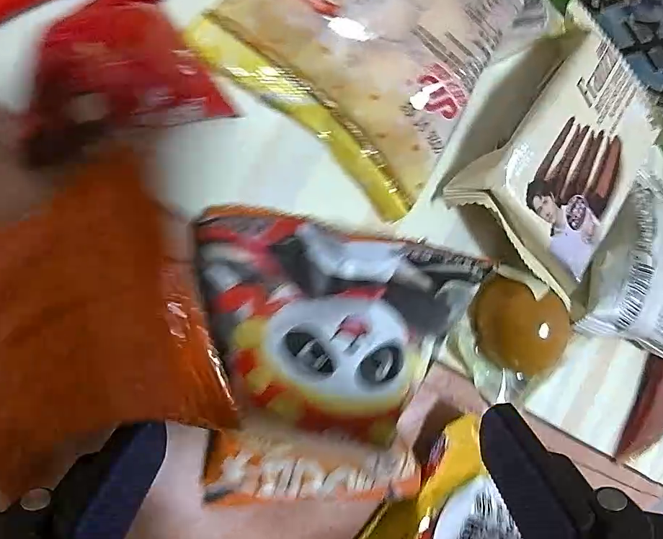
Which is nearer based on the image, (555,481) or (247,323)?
(555,481)

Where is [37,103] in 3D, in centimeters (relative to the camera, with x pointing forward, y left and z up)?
(10.4, 8.8, 5.1)

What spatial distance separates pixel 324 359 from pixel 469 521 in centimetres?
10.2

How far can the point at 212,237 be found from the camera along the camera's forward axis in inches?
5.09

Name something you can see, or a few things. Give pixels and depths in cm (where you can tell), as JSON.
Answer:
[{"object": "braised egg", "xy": [520, 324], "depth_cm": 16.3}, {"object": "striped cloth", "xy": [261, 162], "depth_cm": 13.5}, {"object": "blurred orange bag", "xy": [29, 314]}, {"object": "orange panda snack bag", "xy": [318, 328], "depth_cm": 13.6}, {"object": "chocolate-stick packet", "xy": [563, 170], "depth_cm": 15.3}, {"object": "clear cracker pack", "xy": [390, 33]}]

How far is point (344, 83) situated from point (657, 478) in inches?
14.77

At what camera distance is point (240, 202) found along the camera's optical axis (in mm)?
134

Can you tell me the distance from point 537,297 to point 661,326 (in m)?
0.099

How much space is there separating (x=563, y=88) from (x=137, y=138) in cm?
16.0

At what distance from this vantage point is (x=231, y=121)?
12.9 centimetres

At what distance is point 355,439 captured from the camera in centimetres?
14.2

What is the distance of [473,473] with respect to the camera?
16.3 centimetres

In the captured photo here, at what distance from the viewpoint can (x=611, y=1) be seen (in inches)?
5.40

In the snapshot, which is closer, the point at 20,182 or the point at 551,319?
the point at 20,182

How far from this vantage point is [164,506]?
132 millimetres

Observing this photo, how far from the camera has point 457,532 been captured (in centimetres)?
15.7

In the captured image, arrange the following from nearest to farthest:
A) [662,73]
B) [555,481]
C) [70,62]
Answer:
[555,481] → [70,62] → [662,73]

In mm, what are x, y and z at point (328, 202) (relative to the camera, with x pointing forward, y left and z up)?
(145, 1, 22)
